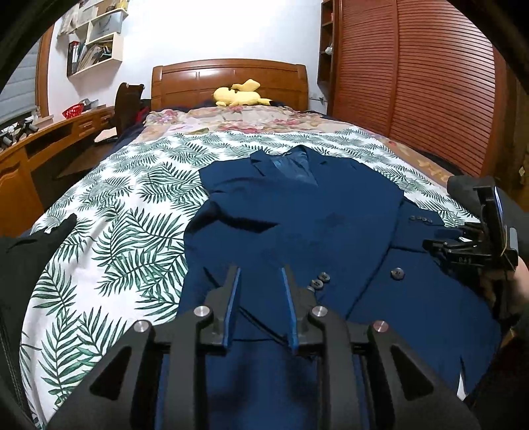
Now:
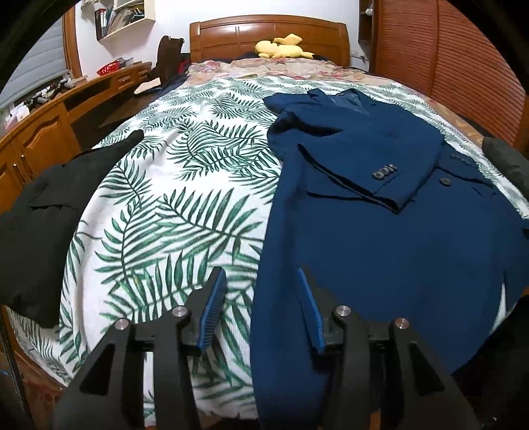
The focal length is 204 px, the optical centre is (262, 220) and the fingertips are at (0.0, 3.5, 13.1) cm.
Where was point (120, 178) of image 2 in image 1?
[49, 285]
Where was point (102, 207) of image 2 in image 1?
[37, 317]
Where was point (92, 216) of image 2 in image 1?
[31, 326]
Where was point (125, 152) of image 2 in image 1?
[54, 250]
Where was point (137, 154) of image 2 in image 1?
[63, 254]
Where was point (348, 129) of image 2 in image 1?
[282, 222]
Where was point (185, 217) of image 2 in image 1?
[98, 347]
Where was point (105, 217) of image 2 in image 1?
[41, 328]
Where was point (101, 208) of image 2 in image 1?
[37, 318]
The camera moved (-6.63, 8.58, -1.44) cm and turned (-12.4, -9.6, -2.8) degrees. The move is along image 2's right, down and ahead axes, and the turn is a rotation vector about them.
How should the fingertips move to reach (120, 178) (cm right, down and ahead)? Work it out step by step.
Match in image 1: (49, 285)
Lens distortion: too large to triangulate
Estimated depth ≈ 20.4 cm
Right of the camera ≈ -17.7 cm
Down from the camera ≈ -5.2 cm
From the fingertips = (right, down, depth) − fingertips = (-17.7, -5.2, 20.4) − (0.0, 3.5, 13.1) = (-17.7, -8.7, 7.3) cm
Would closing now pinch that exact spot? no
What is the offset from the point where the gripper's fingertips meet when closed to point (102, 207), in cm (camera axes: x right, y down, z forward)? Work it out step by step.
Match in image 1: (37, 317)
Lens distortion: too large to triangulate
Estimated depth ≈ 16.9 cm
Right of the camera ≈ -17.3 cm
Down from the camera ≈ -1.3 cm
From the fingertips = (right, down, depth) − fingertips = (-17.3, -1.3, 16.9) − (0.0, 3.5, 13.1) = (-17.3, -4.8, 3.8) cm
Would closing now pinch that exact spot? no
